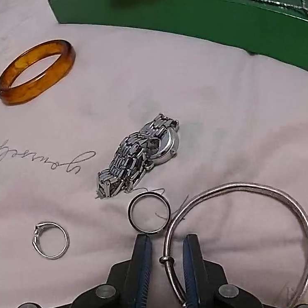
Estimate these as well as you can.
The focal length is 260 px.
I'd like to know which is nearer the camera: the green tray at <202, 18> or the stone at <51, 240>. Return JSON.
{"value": "stone"}
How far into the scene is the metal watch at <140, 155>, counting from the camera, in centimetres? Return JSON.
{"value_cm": 12.3}
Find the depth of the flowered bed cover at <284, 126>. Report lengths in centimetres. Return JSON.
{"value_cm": 11.7}
